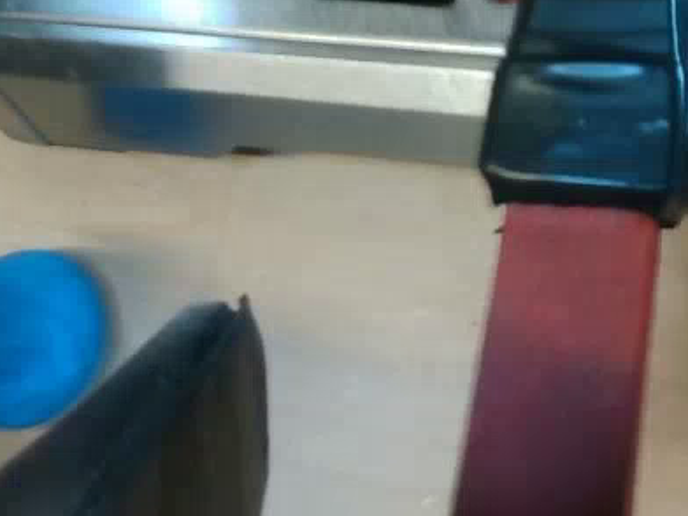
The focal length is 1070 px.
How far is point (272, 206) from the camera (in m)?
0.313
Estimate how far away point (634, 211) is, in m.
0.131
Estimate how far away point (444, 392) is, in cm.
28.3
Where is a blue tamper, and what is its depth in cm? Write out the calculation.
Position in the image: (14, 337)
Endpoints: (11, 251), (11, 429)
Apparent size = 429 - 251 = 178 px
Actual size: about 4.9 cm
Distance from the camera = focal length * actual size / apparent size = 1070 * 4.9 / 178 = 29.5 cm
